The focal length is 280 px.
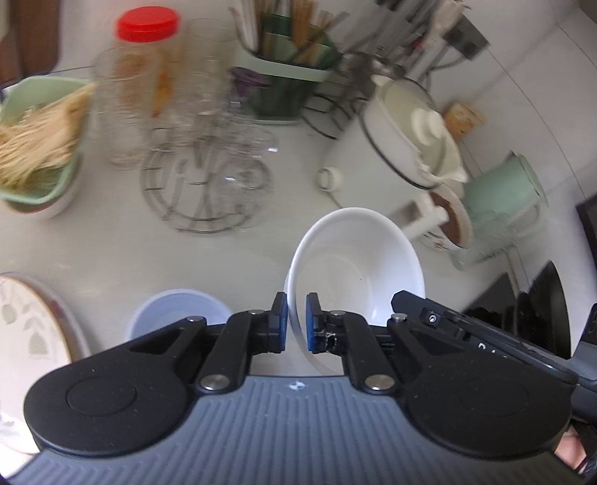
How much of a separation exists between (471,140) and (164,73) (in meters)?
0.968

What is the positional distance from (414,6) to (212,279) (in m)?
0.523

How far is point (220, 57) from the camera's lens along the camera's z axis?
32.0cm

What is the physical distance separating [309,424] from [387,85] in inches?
16.53

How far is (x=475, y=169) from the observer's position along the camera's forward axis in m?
0.836

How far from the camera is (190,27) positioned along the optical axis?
0.969 ft

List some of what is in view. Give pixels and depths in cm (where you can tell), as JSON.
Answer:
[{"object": "patterned plate", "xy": [34, 328]}, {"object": "white pot", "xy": [400, 137], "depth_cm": 32.9}, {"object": "small pale bowl", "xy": [179, 313]}, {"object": "wire rack", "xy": [209, 187]}, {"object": "white bowl", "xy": [358, 261], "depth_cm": 20.9}, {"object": "green kettle", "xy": [504, 190], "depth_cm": 53.9}]

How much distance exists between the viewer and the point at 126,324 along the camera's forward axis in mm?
258

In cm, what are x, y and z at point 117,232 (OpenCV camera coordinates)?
(-22.2, -0.3, 29.3)

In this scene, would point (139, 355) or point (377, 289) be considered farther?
point (377, 289)

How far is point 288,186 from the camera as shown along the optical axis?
0.441 meters

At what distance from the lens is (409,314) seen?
0.180 metres

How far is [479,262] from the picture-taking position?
0.540 m

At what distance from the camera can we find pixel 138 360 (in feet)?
0.200

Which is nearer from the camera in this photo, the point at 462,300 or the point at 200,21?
the point at 200,21

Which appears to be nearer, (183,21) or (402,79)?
(183,21)

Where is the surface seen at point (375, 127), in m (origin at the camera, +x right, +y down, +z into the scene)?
(0.105, -0.147, 0.355)

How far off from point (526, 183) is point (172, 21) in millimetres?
754
